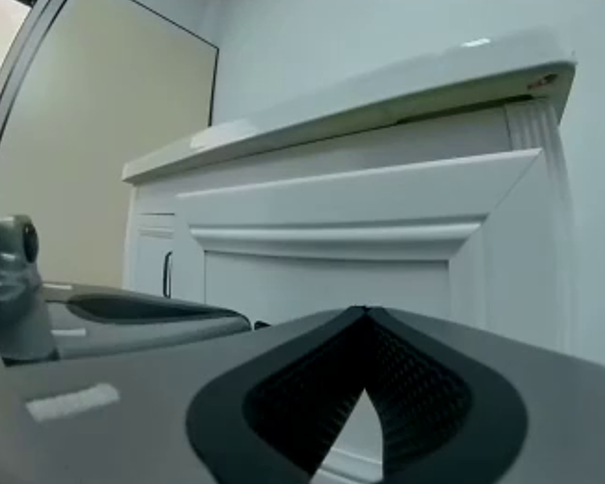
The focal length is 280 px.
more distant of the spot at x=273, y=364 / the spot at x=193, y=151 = spot at x=193, y=151
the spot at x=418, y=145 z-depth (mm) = 278
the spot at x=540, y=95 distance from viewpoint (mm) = 183
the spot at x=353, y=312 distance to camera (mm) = 105
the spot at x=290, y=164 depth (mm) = 404
